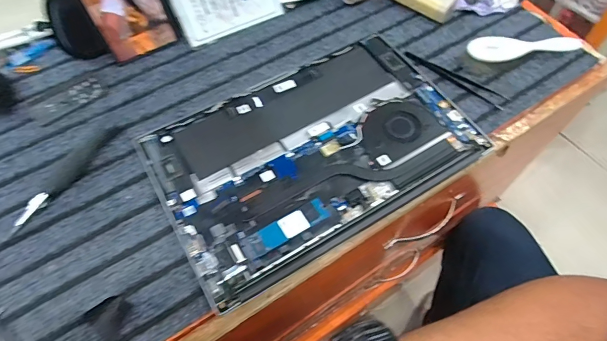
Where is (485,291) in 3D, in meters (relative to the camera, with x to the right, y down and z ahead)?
(0.290, 0.194, 0.596)

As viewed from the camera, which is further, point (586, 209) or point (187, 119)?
point (586, 209)

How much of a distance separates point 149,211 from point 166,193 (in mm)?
26

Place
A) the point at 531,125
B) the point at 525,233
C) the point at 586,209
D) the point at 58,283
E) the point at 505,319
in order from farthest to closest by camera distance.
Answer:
the point at 586,209 → the point at 525,233 → the point at 531,125 → the point at 58,283 → the point at 505,319

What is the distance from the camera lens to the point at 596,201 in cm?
128.0

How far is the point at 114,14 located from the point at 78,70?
9.2 cm

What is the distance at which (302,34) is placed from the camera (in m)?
0.513

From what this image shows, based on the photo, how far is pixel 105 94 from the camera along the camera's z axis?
0.467 metres

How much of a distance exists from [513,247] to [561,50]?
12.46 inches

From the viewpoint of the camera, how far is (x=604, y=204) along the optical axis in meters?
1.271

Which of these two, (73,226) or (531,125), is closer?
(73,226)

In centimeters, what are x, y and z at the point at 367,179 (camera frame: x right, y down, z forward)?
(6.4, 0.9, 38.4)

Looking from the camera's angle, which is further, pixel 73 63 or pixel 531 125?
pixel 73 63

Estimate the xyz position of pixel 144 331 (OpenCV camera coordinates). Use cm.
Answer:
(-13.5, 13.8, 33.3)

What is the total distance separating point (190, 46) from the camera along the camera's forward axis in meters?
0.504

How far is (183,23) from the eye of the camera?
0.492m

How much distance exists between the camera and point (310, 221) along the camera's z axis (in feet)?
1.186

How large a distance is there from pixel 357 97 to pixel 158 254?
0.269 m

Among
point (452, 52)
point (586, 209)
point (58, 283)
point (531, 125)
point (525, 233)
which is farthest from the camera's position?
point (586, 209)

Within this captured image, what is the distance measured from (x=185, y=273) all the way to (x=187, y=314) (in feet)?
0.117

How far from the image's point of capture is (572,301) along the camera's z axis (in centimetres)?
27.6

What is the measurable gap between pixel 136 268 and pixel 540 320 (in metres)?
0.339

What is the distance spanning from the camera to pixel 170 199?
37.8cm
